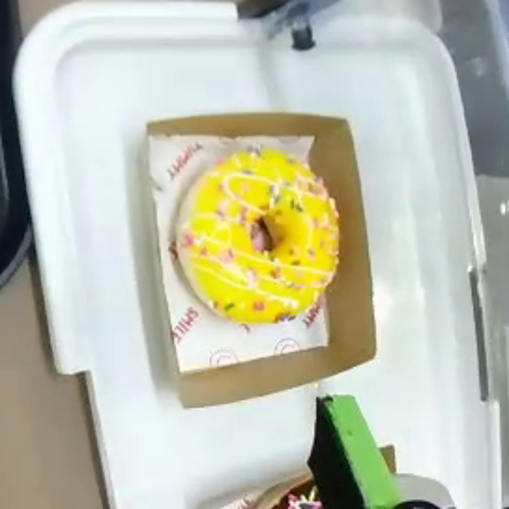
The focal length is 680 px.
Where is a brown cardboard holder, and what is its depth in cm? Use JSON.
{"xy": [268, 375], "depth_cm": 35.9}
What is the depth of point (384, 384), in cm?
41.8
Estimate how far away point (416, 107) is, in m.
0.455
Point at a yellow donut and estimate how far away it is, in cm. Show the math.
Location: (259, 223)
Endpoints: (258, 148), (258, 322)
Apparent span = 322 − 148 = 174 px
Real span ≈ 9.2 cm
Distance from the camera = focal length × real span ÷ apparent span = 680 × 9.2 ÷ 174 = 36.0 cm
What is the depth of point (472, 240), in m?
0.441
